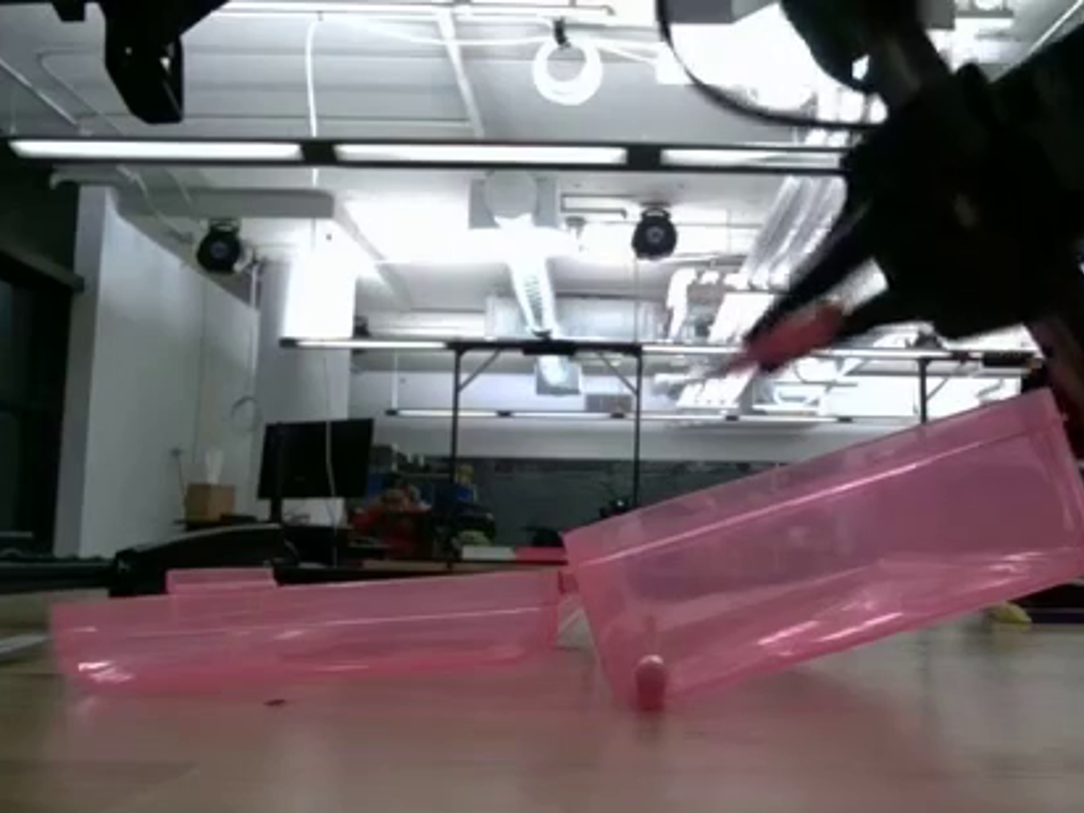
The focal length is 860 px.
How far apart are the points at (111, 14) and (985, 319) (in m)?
0.41
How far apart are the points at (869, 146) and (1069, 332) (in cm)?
8.5
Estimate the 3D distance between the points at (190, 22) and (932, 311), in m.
0.38
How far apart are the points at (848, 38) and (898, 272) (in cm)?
9.2
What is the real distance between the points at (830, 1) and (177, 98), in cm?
35.8
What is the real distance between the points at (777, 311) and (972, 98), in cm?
7.9
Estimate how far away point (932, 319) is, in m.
0.28
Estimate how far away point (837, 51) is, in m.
0.28
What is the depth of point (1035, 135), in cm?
24.6
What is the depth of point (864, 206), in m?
0.27
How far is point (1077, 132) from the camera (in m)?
0.24
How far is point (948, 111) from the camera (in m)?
0.24
